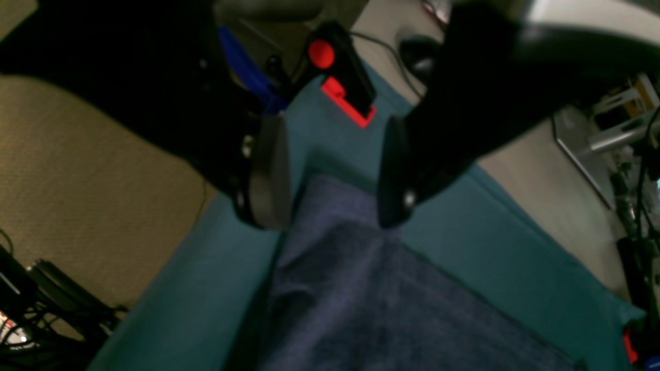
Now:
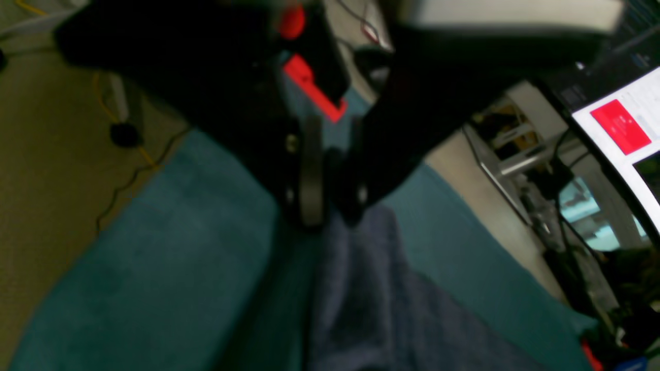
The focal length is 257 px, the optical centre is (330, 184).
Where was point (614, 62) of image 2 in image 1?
out of view
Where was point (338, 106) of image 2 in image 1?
[366, 114]
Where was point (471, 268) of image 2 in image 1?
[485, 254]
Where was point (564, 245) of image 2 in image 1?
[647, 232]
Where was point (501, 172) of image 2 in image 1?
[591, 147]
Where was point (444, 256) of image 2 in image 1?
[450, 242]
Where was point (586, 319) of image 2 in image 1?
[635, 310]
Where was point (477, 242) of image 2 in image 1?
[507, 231]
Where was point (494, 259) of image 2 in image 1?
[526, 247]
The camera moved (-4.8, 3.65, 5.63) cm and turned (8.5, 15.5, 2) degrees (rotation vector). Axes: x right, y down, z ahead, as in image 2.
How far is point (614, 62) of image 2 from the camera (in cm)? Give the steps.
In image 1: out of view, so can't triangulate
Depth ≈ 60.2 cm
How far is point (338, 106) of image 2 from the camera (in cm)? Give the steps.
In image 1: (366, 114)
Lens distortion: small
Without the rotation = (366, 114) rotated by (-8.5, -15.5, -2) degrees = (294, 154)
Shift in y = 154 - 106 = 48 px
Pixels from centre = 154 - 184 = -30 px
Depth = (focal length · move down - pixels from centre · move ahead) / shift = (257 · 3.65 - (-30) · 5.63) / 48 = (938.05 - (-168.9)) / 48 = 1106.95 / 48 = 23.1 cm
